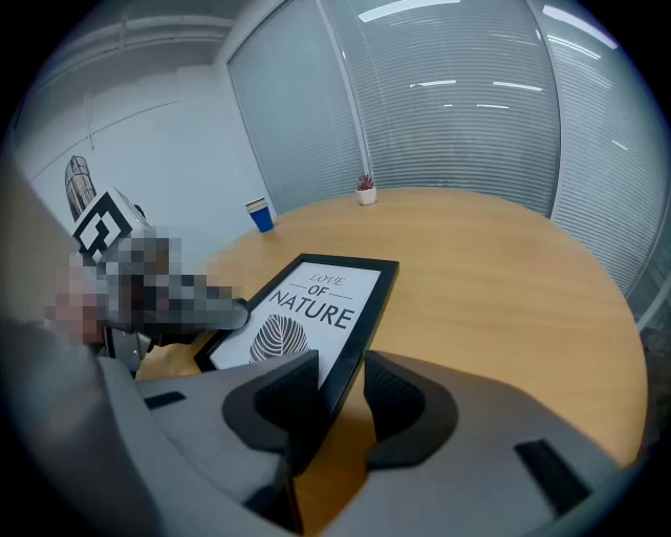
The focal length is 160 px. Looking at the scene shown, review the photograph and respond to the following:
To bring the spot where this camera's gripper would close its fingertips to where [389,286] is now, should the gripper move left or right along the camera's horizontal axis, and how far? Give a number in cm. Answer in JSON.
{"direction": "right", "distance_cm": 6.0}

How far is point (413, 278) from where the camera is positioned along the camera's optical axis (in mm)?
168

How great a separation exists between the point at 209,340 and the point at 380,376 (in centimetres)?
17.7

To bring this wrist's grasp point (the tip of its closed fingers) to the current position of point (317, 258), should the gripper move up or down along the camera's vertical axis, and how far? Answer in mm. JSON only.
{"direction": "up", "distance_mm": 68}

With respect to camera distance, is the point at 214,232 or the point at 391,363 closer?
the point at 391,363

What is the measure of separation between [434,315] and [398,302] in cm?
3.5

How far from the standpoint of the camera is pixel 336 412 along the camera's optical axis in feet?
0.293

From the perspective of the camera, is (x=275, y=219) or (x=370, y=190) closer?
(x=370, y=190)

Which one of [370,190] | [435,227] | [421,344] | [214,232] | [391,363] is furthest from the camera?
[214,232]

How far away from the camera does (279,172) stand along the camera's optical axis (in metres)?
1.232

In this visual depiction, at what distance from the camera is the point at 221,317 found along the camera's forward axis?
12.9 centimetres

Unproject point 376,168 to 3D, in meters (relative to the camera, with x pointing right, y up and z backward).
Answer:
(0.240, 0.603, -0.841)

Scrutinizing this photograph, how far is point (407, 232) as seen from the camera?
261 millimetres

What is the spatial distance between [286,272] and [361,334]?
136 millimetres

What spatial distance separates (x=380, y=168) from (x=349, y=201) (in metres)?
0.511

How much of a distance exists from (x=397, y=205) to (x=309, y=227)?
247 mm

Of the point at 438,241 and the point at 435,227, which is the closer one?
the point at 438,241

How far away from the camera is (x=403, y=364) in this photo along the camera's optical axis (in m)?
0.077

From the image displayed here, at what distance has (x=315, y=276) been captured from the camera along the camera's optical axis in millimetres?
193

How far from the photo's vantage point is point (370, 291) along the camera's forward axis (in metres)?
0.153

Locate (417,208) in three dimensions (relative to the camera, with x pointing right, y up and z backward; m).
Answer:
(0.202, 0.151, -0.356)

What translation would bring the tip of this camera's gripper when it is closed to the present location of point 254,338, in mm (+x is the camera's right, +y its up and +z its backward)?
(-75, -16, -33)

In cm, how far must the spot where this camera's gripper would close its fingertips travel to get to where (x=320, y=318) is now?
3.6

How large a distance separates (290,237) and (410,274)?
28.2 cm

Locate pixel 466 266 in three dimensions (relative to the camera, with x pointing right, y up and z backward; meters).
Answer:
(0.159, 0.002, -0.163)

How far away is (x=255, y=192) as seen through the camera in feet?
4.576

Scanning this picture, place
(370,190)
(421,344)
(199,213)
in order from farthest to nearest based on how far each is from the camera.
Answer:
(199,213) → (370,190) → (421,344)
